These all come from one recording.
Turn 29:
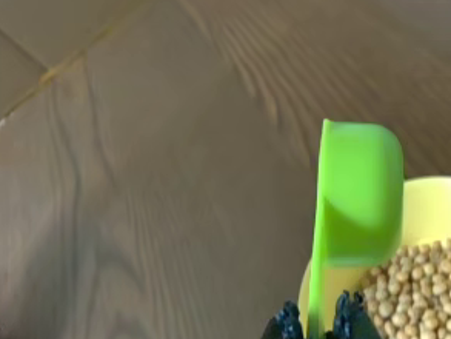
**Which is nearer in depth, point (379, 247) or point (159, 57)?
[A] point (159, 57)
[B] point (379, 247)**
[B]

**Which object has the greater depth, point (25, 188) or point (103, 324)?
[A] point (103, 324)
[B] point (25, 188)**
[B]

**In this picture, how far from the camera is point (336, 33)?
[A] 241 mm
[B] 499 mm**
[B]

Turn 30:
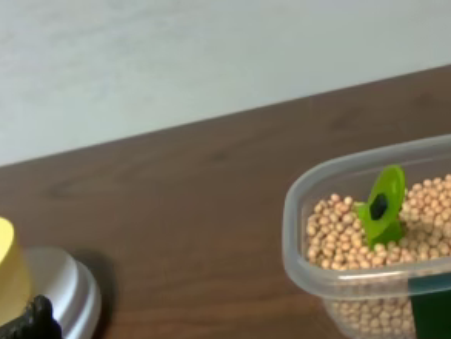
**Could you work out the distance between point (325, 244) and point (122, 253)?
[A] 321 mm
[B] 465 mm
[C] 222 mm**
[C]

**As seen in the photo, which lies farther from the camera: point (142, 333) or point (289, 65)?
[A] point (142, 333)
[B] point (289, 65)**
[B]

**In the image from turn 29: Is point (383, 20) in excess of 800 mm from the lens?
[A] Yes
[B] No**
[B]

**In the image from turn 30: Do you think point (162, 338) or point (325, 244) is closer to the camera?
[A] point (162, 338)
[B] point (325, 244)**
[B]

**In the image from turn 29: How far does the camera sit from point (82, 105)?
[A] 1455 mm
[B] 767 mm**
[B]

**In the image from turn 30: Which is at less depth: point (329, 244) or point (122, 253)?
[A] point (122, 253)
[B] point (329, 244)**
[B]

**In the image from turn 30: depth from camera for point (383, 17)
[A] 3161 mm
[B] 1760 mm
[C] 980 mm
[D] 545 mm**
[D]

